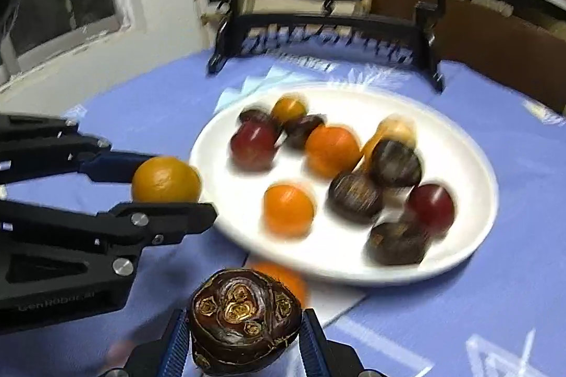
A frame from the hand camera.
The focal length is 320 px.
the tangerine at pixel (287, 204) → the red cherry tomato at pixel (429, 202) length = 9.7 cm
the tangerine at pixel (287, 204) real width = 3.4 cm
